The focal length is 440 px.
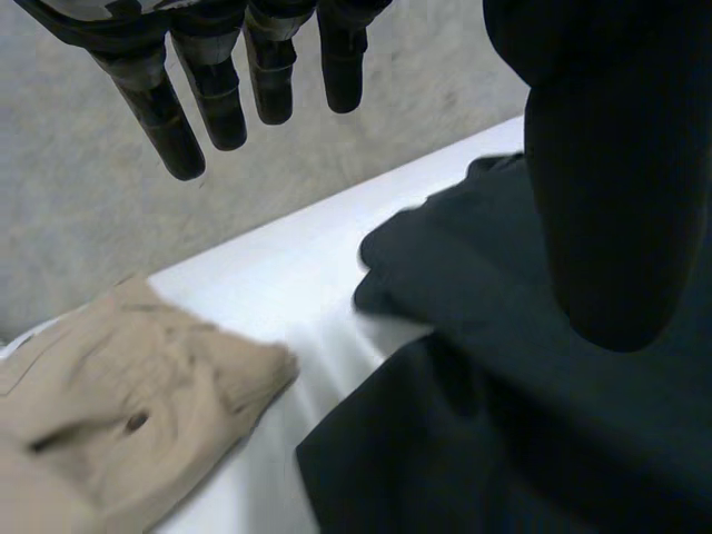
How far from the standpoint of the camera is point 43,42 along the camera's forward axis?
54.0 cm

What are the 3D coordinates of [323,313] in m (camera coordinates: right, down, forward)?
(-0.028, 0.036, 0.367)

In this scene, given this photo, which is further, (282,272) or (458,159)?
(458,159)

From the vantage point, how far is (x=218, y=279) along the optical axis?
0.529m

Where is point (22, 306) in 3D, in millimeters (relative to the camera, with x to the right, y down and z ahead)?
(-480, 51, 621)

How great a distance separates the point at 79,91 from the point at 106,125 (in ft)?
0.159

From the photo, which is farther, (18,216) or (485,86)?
(485,86)

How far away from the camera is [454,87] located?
737 millimetres

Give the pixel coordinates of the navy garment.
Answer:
(500, 423)

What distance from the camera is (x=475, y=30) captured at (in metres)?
0.718

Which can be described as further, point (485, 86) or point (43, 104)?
point (485, 86)

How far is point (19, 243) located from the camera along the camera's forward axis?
0.596m

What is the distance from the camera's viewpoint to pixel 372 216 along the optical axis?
548 millimetres

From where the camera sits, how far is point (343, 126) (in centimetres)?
69.6

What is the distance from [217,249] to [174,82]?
9.45 inches

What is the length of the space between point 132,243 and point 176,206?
0.275ft

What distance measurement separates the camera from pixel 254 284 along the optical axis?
0.475 meters

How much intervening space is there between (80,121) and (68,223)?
14.0 centimetres
